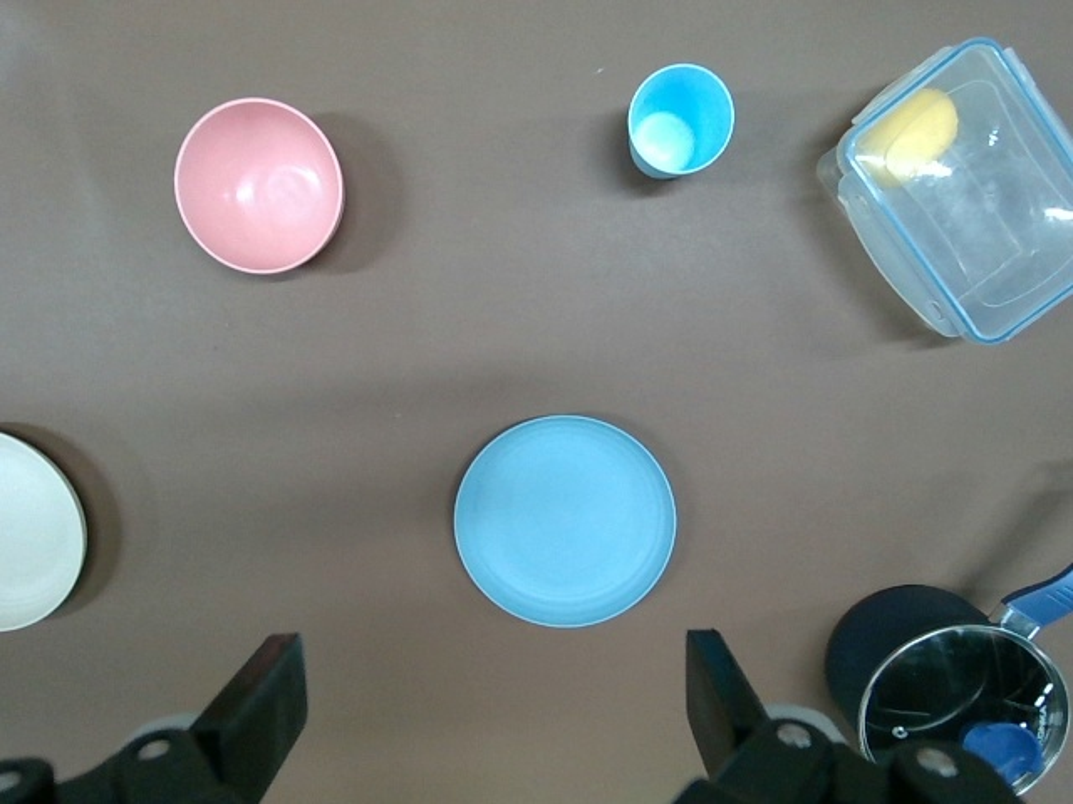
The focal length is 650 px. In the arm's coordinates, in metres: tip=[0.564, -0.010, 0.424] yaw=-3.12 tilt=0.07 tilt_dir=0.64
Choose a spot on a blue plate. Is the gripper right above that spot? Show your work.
Blue plate: pixel (565, 521)
Spot straight below the gripper: (550, 396)
Error right in the picture ≈ 0.013 m
Error up in the picture ≈ -0.118 m
Picture right, in the arm's axes = (cos(yaw), sin(yaw)) = (cos(-3.12), sin(-3.12)) = (-1.000, -0.022)
Picture up, in the arm's axes = (-sin(yaw), cos(yaw)) = (0.022, -1.000)
Move = error right × picture right + error up × picture up = 0.013 × (-1.000, -0.022) + (-0.118) × (0.022, -1.000) = (-0.016, 0.118) m
New position = tip + move = (0.564, -0.010) + (-0.016, 0.118) = (0.548, 0.108) m
Length of the move = √((-0.016)² + 0.118²) = 0.119 m
Lined up (within 0.02 m)? 0.119 ≥ 0.02, so no
